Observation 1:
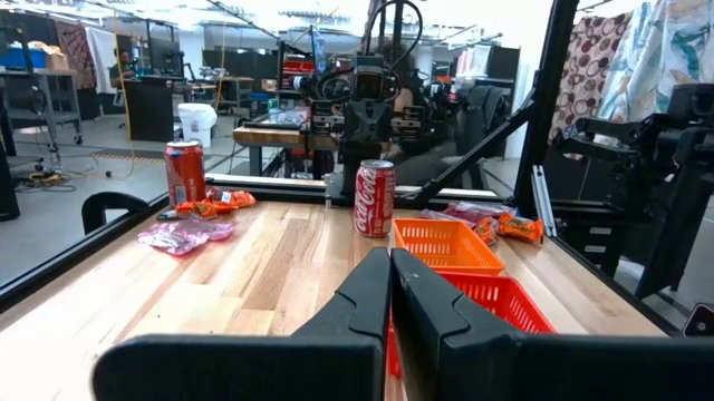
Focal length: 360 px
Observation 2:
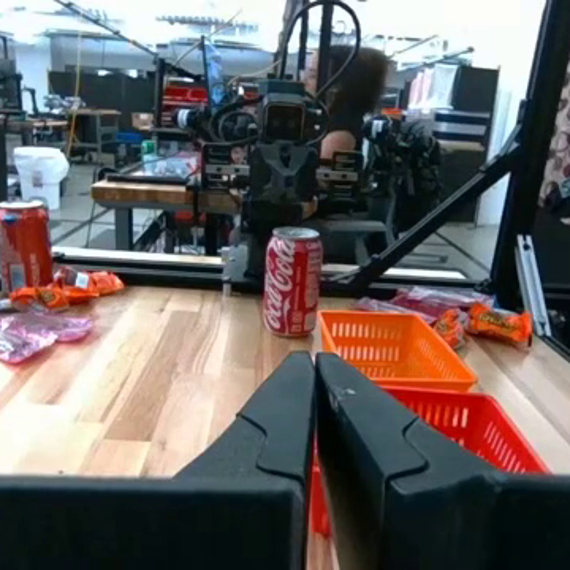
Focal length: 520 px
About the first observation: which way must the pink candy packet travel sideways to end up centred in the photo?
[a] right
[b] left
[a] right
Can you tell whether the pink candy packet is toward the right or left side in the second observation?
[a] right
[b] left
[b] left
